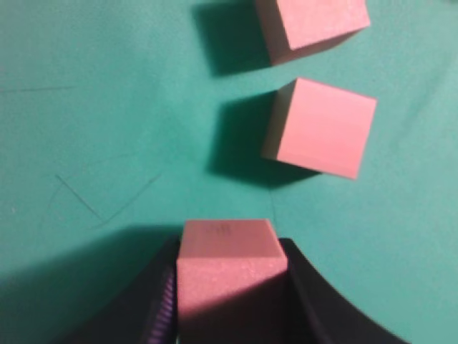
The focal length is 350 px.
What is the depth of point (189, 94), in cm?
14.7
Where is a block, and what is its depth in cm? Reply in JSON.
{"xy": [318, 129], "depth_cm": 12.3}
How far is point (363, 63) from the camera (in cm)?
15.5
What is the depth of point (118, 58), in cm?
14.3
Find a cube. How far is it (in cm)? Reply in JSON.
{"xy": [232, 261], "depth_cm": 9.6}
